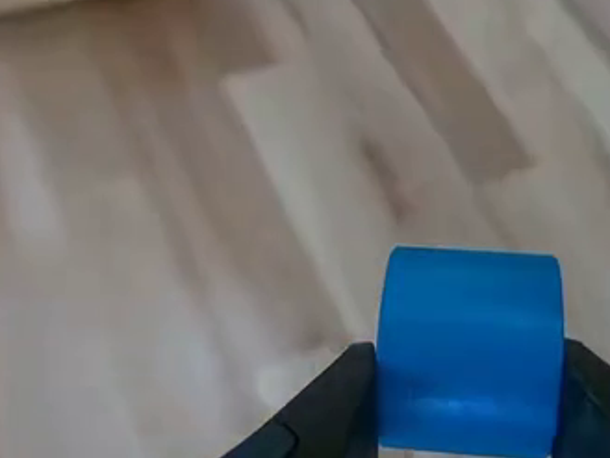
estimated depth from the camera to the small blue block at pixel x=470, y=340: 3.6 inches.
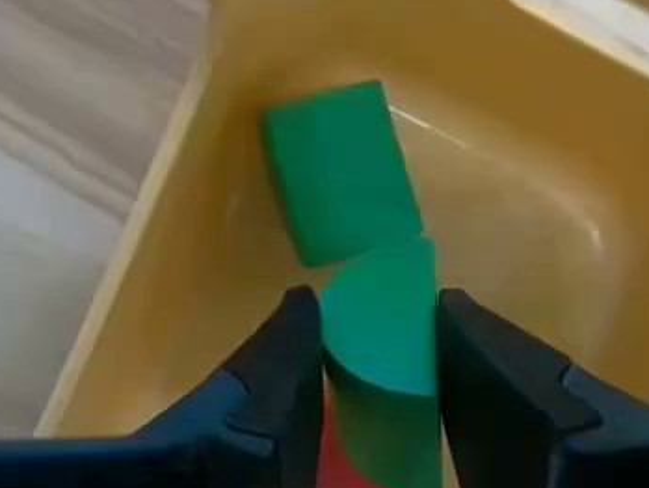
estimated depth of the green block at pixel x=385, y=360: 3.8 inches.
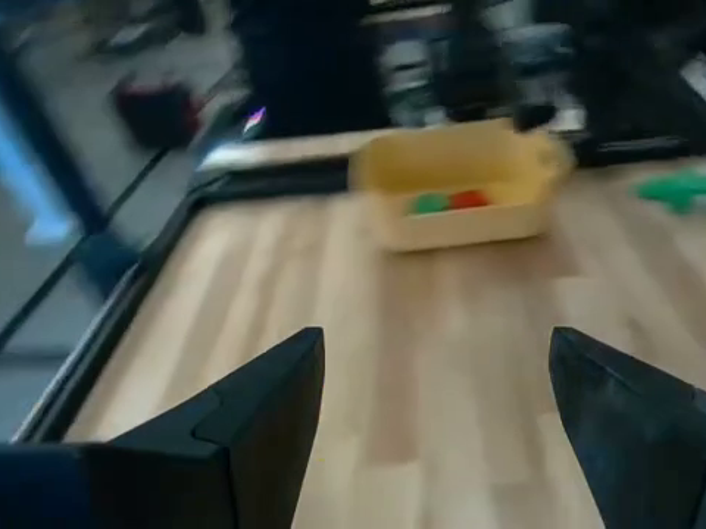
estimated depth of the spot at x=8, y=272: 90.2 inches.
